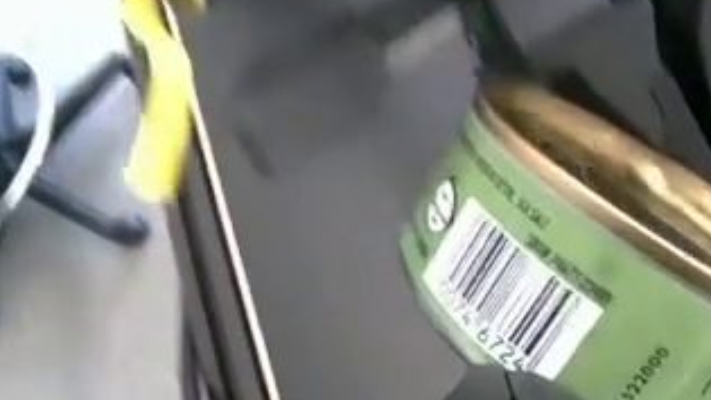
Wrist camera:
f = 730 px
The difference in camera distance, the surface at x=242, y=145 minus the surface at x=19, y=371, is -46.6 inches.
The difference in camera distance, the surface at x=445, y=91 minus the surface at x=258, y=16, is -2.2 inches.
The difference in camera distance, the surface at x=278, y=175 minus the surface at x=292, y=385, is 1.5 inches.
